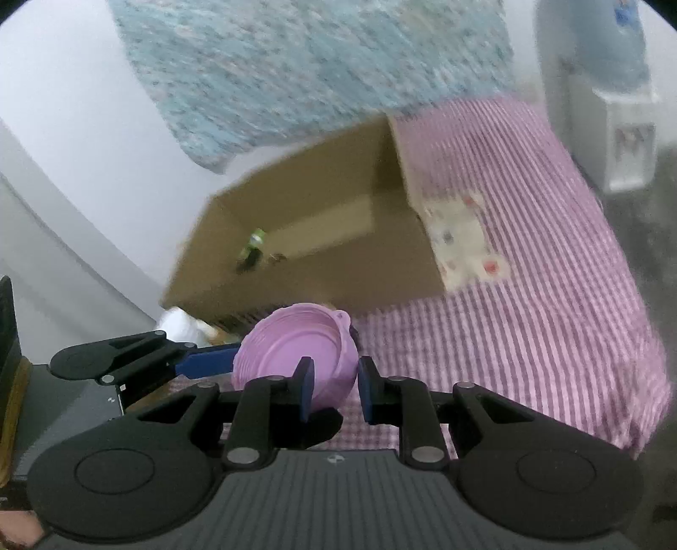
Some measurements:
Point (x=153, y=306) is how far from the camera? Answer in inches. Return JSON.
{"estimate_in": 38.4}
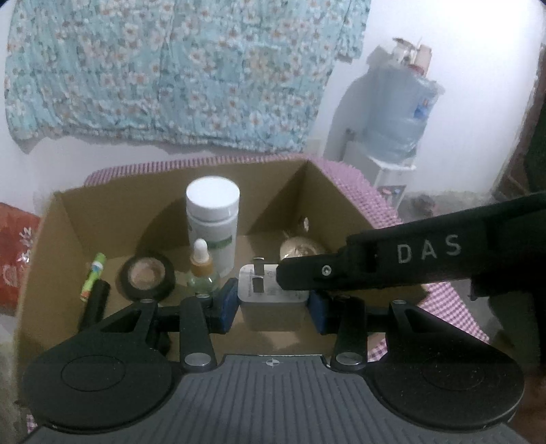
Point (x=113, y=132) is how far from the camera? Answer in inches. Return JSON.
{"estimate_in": 27.6}
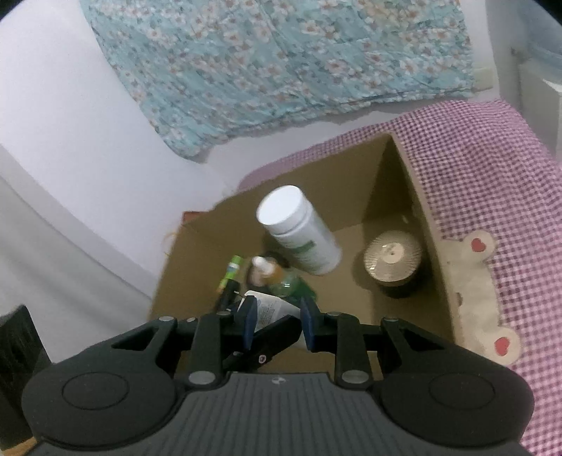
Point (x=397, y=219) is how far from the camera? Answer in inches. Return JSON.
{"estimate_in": 11.1}
